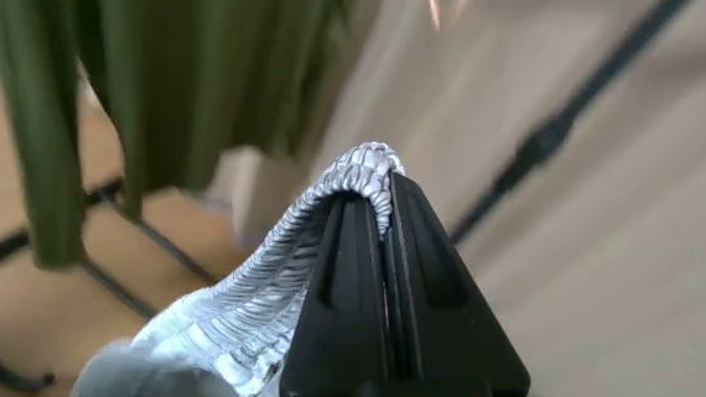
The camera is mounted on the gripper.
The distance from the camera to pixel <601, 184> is 65 centimeters.
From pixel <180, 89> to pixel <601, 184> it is 68 centimeters.
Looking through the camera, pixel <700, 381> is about 78 centimeters away.
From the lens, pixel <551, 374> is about 95 centimeters away.
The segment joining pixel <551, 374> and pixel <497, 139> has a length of 63 centimeters.
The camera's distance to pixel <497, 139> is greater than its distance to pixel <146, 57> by 14 centimeters.
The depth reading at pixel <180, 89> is 60 centimeters.
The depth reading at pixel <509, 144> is 67 centimeters.
